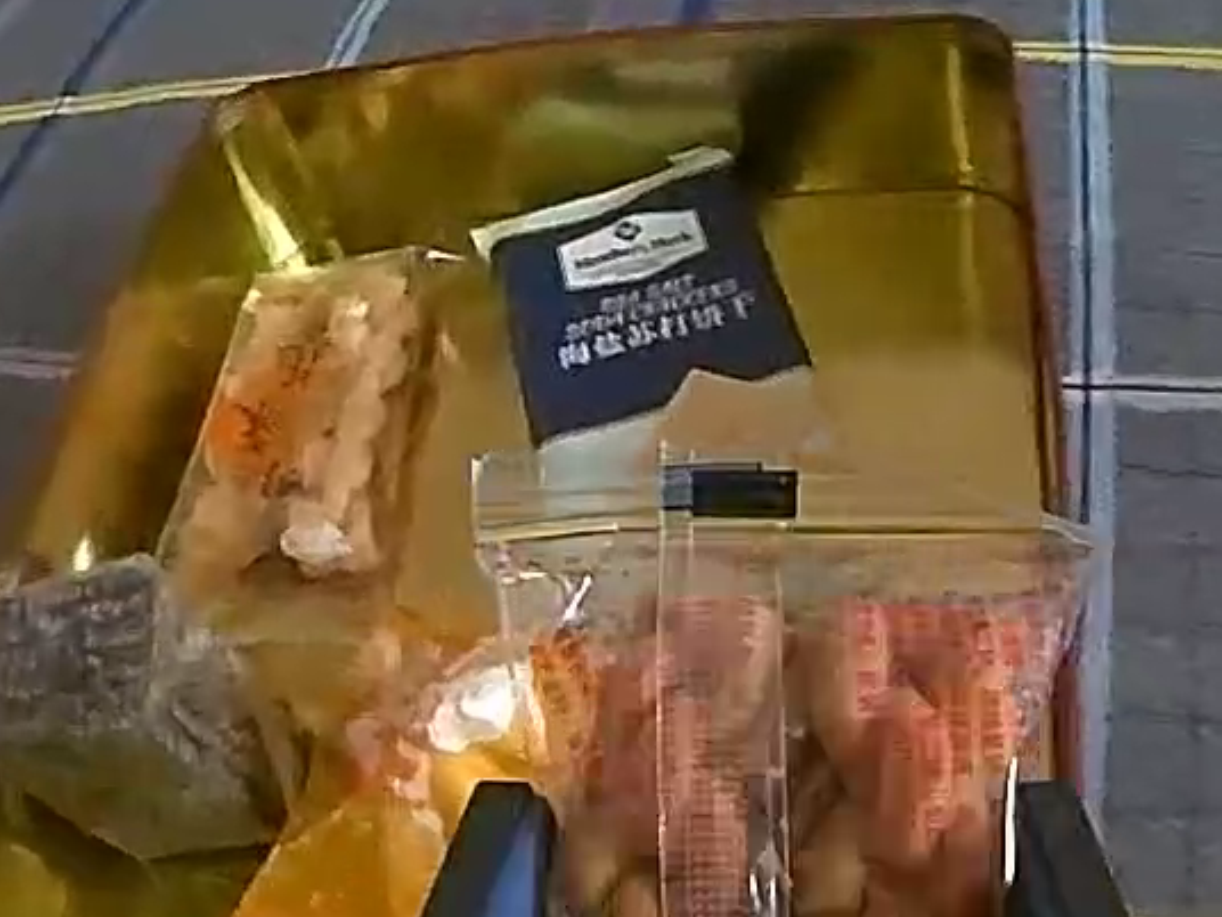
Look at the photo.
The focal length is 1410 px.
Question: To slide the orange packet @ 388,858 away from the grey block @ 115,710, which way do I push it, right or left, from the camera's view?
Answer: right

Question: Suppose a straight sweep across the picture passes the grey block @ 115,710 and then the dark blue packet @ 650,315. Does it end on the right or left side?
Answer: right

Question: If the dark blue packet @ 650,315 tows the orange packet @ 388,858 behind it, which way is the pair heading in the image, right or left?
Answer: right

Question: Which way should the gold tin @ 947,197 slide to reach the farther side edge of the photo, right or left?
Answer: left

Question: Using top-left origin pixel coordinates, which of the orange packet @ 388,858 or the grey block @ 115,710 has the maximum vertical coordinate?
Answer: the orange packet

